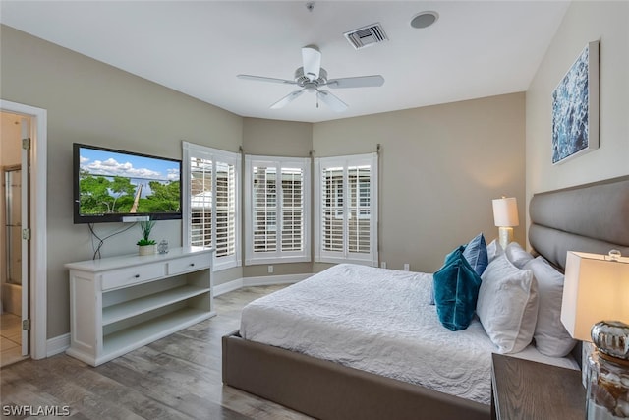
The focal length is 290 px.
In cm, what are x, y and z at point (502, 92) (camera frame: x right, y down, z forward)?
(251, -156, 392)

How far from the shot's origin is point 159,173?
11.5ft

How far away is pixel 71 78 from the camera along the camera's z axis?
114 inches

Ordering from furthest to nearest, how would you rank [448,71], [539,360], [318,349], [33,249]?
[448,71] > [33,249] > [318,349] > [539,360]

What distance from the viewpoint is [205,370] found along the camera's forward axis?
2.53m

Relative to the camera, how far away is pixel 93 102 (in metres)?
3.07

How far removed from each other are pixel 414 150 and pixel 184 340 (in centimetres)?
400

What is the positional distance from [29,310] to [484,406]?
3715 millimetres

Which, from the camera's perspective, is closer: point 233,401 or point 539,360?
point 539,360

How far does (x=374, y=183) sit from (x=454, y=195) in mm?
1201

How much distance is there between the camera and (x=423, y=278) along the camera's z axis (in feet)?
9.98

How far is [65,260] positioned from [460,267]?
350 centimetres

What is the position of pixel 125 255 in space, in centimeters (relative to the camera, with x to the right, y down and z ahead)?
(-212, 51, 329)

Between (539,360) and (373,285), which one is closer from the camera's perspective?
(539,360)

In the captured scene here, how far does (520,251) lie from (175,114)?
423 centimetres

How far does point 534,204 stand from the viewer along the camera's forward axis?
2.92m

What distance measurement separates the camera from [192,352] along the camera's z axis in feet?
9.31

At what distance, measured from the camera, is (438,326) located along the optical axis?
190 cm

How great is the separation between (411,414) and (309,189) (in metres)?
4.02

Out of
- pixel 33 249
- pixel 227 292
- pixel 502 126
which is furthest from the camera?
pixel 227 292

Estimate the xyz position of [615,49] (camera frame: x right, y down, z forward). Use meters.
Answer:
(1.57, -0.83, 1.53)

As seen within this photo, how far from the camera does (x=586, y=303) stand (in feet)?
3.07

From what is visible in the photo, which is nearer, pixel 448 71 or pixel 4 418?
pixel 4 418
